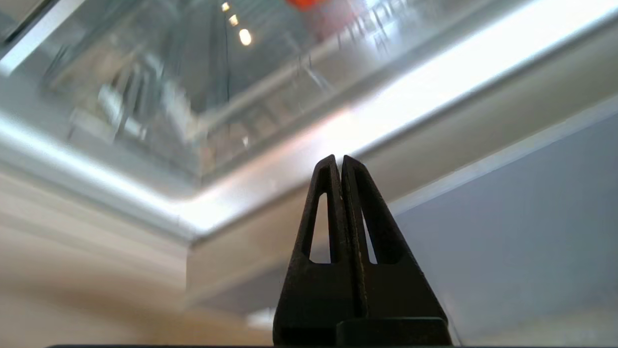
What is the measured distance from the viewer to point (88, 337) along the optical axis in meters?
0.498

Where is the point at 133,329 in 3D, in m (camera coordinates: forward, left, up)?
(0.505, 0.280, -0.248)

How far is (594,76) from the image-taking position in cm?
21.6

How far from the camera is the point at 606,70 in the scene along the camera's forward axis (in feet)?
0.703

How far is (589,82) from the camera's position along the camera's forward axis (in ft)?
0.706

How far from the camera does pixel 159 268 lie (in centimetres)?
38.7

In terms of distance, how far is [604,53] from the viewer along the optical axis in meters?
0.218

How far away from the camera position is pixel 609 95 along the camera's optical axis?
207mm

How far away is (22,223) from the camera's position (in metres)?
0.288

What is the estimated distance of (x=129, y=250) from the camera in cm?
35.0

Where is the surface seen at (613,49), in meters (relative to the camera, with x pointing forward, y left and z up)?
(0.217, -0.210, 0.085)
